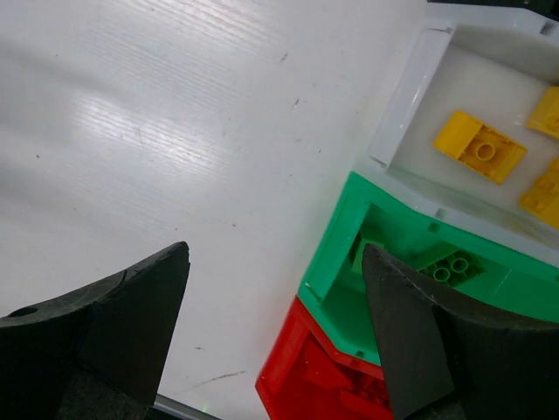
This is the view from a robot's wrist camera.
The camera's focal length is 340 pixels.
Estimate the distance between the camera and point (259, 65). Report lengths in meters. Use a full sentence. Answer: The camera is separated from point (259, 65) by 0.273 m.
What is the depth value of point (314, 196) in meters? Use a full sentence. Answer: The camera depth at point (314, 196) is 0.303 m.
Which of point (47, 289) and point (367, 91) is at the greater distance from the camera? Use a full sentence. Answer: Of the two, point (47, 289) and point (367, 91), the farther is point (47, 289).
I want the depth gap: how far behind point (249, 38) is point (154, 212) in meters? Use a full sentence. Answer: Along the optical axis, point (154, 212) is offset behind point (249, 38) by 0.062 m.
